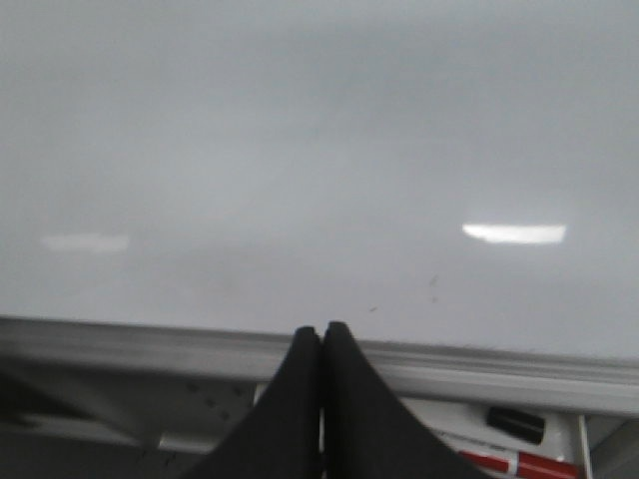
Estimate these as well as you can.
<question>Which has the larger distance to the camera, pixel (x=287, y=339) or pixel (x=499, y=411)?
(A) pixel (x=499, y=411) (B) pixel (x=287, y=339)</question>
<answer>(A)</answer>
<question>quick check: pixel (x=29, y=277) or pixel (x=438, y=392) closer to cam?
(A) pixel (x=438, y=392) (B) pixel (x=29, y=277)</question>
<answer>(A)</answer>
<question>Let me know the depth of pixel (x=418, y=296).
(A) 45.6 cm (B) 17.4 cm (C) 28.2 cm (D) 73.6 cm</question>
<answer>(B)</answer>
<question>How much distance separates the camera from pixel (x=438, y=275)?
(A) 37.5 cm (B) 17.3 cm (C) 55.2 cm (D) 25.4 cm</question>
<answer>(B)</answer>
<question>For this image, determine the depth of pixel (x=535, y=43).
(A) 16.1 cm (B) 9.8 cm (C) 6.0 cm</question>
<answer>(A)</answer>
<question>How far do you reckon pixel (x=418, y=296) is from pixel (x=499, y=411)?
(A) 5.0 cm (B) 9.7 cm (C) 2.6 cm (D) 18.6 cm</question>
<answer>(D)</answer>
